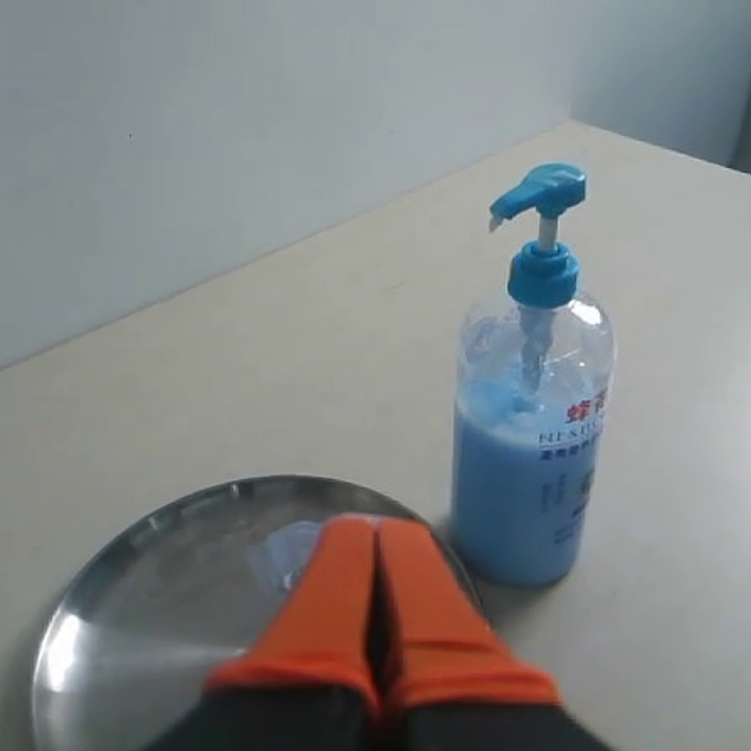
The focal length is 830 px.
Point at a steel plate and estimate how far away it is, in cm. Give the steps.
Location: (126, 654)
Edge pixels: (32, 727), (323, 477)
Apparent size = sqrt((323 - 32)^2 + (727 - 477)^2) = 384 px
Physical size: about 22.7 cm
Distance from the camera = focal length * physical size / apparent size = 830 * 22.7 / 384 = 49.1 cm
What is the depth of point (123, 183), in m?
0.706
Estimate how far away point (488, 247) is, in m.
0.840
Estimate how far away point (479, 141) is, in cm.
100.5
